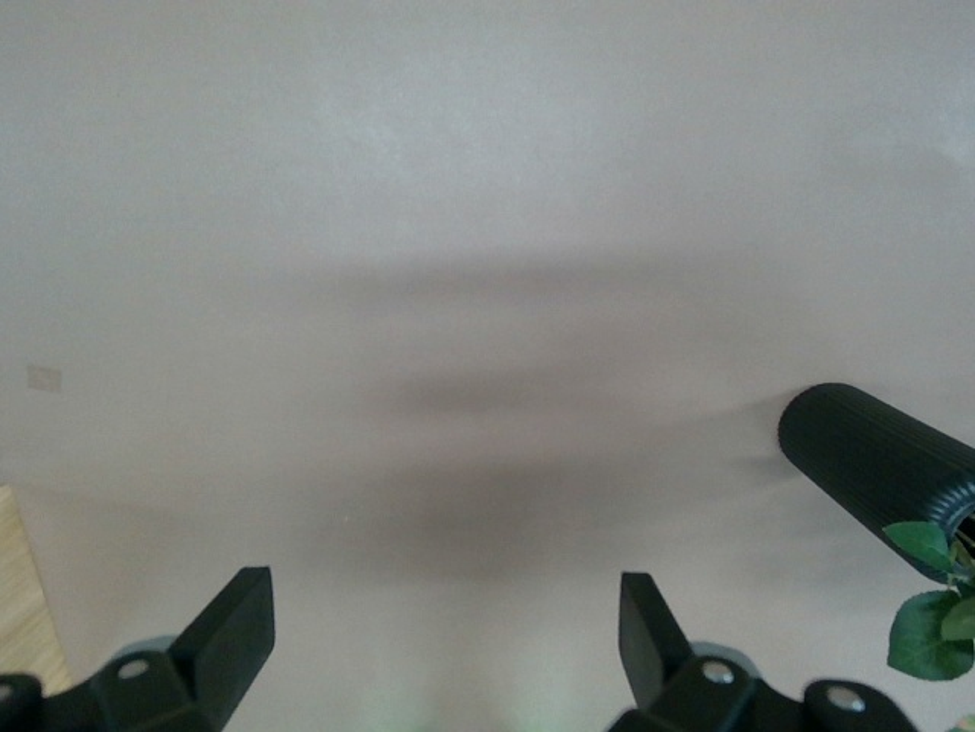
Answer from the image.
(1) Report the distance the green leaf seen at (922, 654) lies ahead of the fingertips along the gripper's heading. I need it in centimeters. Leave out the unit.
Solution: 17.2
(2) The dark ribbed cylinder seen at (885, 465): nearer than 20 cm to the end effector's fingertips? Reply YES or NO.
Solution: NO
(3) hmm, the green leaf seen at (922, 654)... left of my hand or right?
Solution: right
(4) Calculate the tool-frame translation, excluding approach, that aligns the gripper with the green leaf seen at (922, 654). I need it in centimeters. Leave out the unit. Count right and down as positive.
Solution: 27.2, 13.4
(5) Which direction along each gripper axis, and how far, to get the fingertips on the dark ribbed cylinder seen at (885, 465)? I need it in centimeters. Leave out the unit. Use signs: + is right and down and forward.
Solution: 30.7, 4.4, 26.5
